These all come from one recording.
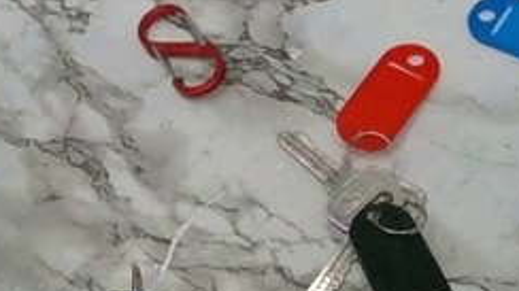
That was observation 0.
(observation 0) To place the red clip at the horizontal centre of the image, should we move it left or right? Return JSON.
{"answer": "right"}
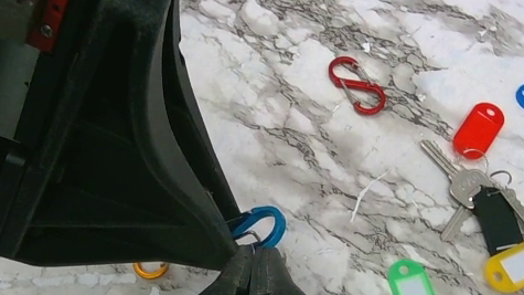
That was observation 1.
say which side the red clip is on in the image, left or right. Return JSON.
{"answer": "right"}
